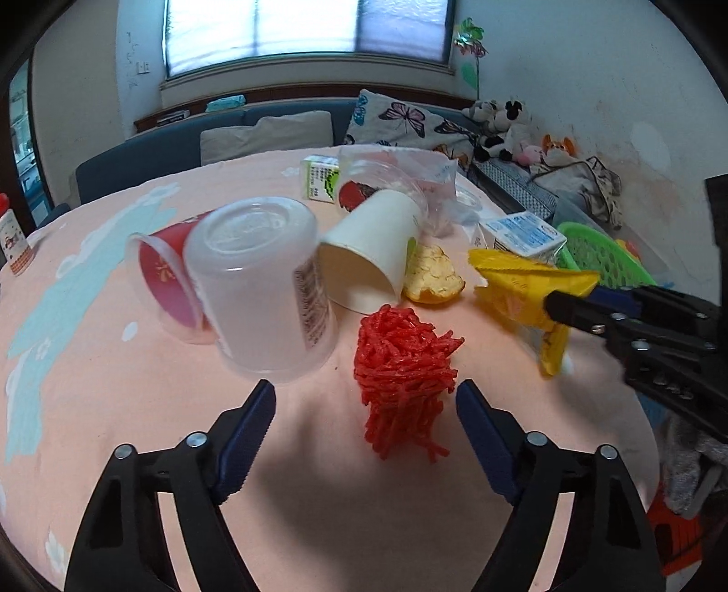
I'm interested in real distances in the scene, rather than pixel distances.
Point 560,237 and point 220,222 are thirty-two centimetres apart.
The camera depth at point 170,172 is ninety-five centimetres.
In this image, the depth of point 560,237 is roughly twenty-five centimetres.
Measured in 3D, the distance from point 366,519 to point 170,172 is one hundred forty-two centimetres.
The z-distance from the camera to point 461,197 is thirty-one centimetres.
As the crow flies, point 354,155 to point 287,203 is thirteen centimetres.
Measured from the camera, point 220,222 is thirteen centimetres away.
